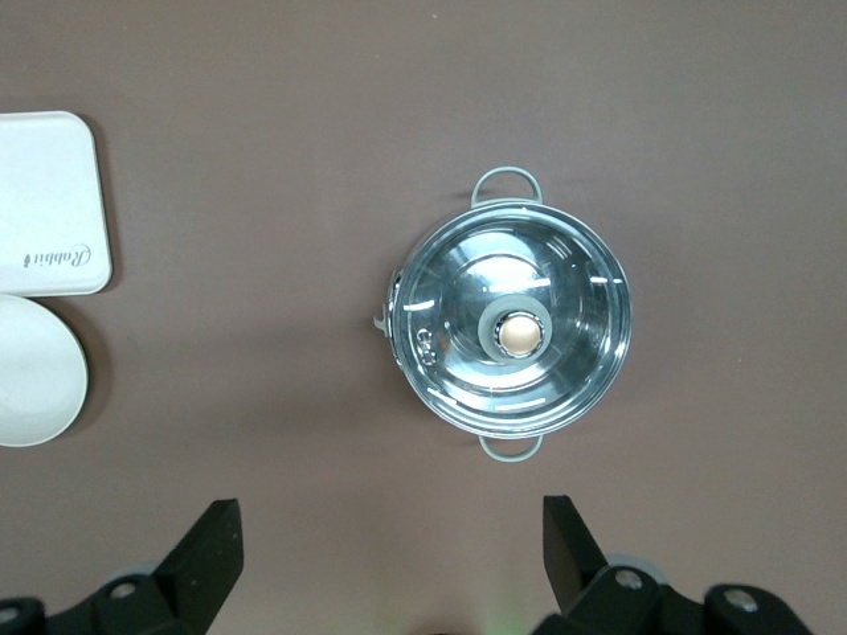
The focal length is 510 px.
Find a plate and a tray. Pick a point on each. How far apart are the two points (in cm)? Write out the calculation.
Plate: pixel (39, 371), depth ≈ 66.9 cm
Tray: pixel (52, 199), depth ≈ 62.7 cm
Gap in the image plane ≈ 22.2 cm
Depth gap = 66.9 - 62.7 = 4.2 cm
Distance = √(gap in the image plane² + depth gap²) = √(22.2² + 4.2²) = 22.6 cm
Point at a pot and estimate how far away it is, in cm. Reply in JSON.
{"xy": [512, 331], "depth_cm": 47.4}
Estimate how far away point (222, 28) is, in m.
0.597
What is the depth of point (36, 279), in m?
0.643
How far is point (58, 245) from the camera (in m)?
0.636
